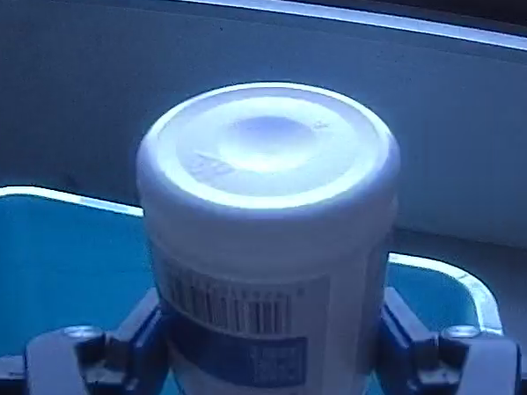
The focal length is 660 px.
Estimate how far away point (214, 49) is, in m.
0.75
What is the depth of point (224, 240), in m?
0.09
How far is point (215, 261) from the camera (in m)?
0.09
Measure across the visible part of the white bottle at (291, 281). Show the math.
Physical size ≈ 3.6 cm
Edge pixels: (156, 281), (384, 281)
Size in the image = 384 - 156 = 228 px
